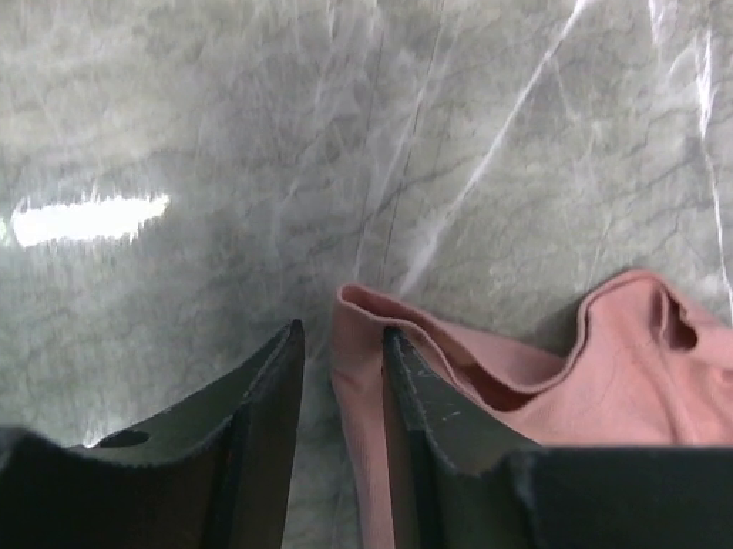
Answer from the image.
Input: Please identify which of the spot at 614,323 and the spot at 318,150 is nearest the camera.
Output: the spot at 318,150
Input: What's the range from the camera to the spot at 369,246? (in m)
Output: 0.155 m
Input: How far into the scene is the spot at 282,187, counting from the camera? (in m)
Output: 0.146 m
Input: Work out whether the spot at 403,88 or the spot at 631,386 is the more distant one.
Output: the spot at 631,386
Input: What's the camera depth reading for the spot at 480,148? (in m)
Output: 0.159 m
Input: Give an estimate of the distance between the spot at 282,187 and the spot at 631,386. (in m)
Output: 0.125 m
